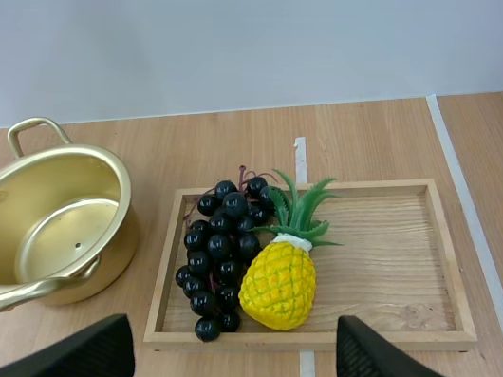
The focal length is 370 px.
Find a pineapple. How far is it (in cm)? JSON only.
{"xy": [278, 285], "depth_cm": 26.8}
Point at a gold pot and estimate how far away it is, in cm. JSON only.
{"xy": [55, 227], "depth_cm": 39.8}
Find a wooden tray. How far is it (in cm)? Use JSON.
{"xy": [392, 275], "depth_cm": 32.4}
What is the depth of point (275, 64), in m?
0.426
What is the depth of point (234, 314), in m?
0.306
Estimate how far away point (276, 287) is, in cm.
26.7
